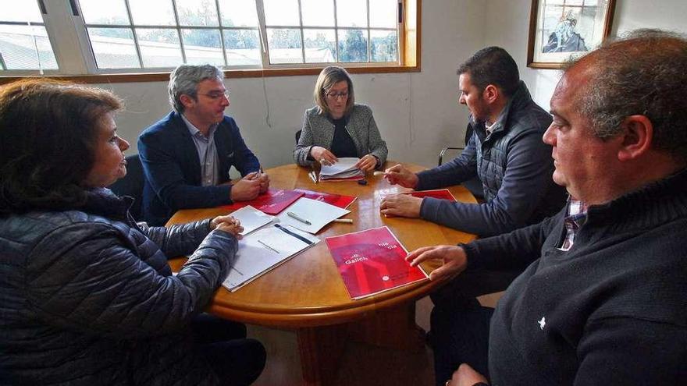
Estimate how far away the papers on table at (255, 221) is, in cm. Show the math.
Edges: (241, 234), (274, 216)
Physical span ≈ 13.4 cm
Span in the image = √((274 − 241)² + (234 − 216)²) = 38 px
Focal length ≈ 330 px
Distance = focal length × physical span / span in the image = 330 × 13.4 / 38 = 116.4 cm
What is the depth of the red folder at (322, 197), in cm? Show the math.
Edges: (295, 190), (355, 199)
Physical span ≈ 25.2 cm
Span in the image = √((355 − 295)² + (199 − 190)²) = 61 px
Distance = focal length × physical span / span in the image = 330 × 25.2 / 61 = 136.3 cm
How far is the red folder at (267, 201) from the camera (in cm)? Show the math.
Edges: (231, 207), (303, 193)
Physical span ≈ 30.6 cm
Span in the image = √((303 − 231)² + (207 − 193)²) = 73 px
Distance = focal length × physical span / span in the image = 330 × 30.6 / 73 = 138.3 cm
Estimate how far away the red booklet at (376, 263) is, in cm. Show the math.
Edges: (346, 290), (423, 269)
Physical span ≈ 22.0 cm
Span in the image = √((423 − 346)² + (290 − 269)²) = 80 px
Distance = focal length × physical span / span in the image = 330 × 22.0 / 80 = 90.8 cm
